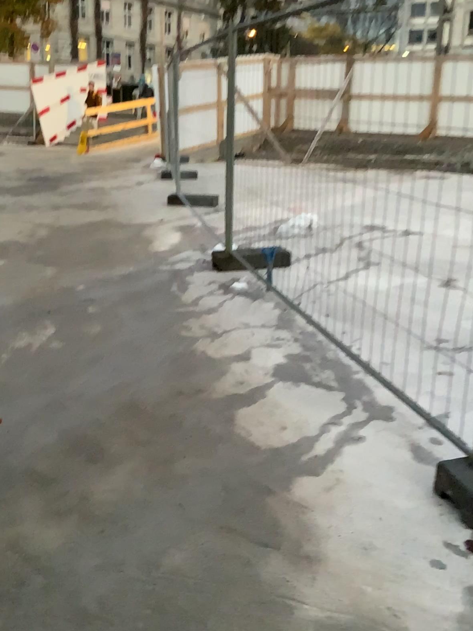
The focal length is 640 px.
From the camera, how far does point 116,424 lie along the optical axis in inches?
117

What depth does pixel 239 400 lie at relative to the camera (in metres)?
3.23

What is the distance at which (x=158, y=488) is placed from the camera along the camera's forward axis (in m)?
2.51

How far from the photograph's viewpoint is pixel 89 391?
3280 millimetres

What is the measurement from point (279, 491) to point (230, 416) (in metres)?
0.64

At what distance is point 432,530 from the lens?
229cm

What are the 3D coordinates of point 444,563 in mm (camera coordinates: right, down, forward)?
(677, 805, 2130)

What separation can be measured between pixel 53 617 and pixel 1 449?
102 centimetres

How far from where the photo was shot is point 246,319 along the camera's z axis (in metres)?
4.28

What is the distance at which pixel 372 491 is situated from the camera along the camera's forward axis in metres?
2.50

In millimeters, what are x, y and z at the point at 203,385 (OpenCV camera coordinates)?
(-172, 367, 3373)

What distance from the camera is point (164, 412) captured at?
309cm

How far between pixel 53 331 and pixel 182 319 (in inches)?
33.0

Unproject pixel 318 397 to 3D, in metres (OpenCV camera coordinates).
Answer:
(0.41, 0.42, 3.27)

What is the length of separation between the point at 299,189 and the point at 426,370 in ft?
4.36

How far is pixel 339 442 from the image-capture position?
2.85 meters

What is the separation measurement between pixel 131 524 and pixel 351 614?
2.67 ft

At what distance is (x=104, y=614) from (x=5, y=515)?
635 millimetres
